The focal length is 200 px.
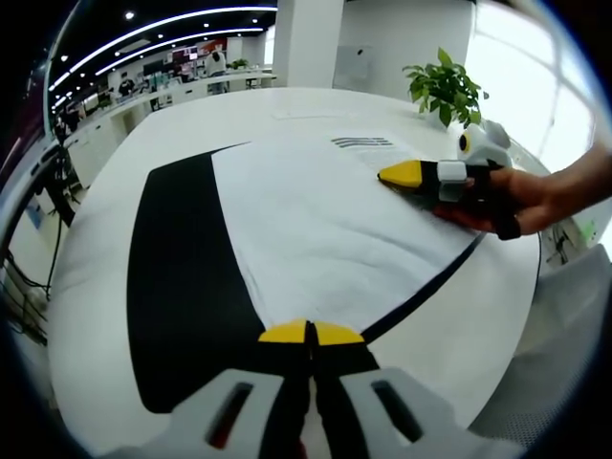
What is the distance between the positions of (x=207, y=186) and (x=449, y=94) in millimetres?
898

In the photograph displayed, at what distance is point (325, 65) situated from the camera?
86.30 inches

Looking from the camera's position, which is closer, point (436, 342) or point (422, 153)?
point (436, 342)

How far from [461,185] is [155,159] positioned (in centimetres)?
45.6

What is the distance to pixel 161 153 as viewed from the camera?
28.3 cm

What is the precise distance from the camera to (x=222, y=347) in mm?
104

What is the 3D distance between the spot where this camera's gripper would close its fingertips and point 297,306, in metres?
0.018

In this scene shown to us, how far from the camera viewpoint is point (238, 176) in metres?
0.229

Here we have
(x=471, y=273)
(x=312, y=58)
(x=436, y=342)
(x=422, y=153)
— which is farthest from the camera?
(x=312, y=58)

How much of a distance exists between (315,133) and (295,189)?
179 millimetres

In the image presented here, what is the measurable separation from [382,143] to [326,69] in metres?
2.907

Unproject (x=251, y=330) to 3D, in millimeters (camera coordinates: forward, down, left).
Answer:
(116, 66, 37)

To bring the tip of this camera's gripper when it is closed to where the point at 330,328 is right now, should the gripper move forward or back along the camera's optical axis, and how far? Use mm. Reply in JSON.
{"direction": "back", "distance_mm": 19}

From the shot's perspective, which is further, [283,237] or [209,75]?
[209,75]

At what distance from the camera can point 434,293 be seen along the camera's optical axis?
143mm

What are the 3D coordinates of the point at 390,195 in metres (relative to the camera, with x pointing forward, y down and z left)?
(0.217, -0.039, -0.095)

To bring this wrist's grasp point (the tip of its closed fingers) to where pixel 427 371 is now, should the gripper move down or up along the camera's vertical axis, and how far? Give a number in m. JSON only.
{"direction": "down", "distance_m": 0.043}

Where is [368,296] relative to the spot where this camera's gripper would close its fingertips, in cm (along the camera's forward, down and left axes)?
(1.8, -1.0, -4.0)

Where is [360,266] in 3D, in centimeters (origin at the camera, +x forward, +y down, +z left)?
(15.1, 2.9, -4.1)

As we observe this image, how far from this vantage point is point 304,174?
0.236 m

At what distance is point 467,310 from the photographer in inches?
5.10

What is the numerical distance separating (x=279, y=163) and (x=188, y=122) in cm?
37.4

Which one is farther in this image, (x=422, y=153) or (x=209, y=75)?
(x=209, y=75)

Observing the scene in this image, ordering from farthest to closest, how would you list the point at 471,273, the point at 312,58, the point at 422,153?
the point at 312,58 → the point at 422,153 → the point at 471,273

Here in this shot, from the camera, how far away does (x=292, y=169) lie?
0.242m

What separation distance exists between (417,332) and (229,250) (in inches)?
6.41

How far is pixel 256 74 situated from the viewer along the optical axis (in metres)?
2.004
